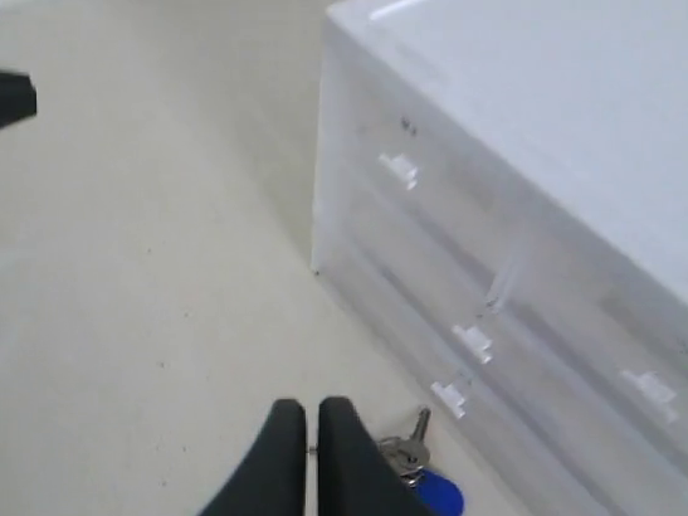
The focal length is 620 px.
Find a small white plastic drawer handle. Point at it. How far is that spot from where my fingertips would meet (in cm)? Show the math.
Where the fingertips would meet: pixel (314, 441), depth ≈ 12.0 cm
Small white plastic drawer handle: pixel (401, 169), depth ≈ 36.6 cm
Forward = object depth - fingertip depth = 36.6 - 12.0 = 24.6 cm
Right of the fingertips ≈ 5.0 cm
Down from the fingertips ≈ -9.5 cm
Distance = √(forward² + right² + down²) = √(24.6² + 5.0² + (-9.5)²) = 26.8 cm
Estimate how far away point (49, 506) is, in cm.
42.3
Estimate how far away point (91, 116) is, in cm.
68.6
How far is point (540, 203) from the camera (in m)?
0.283
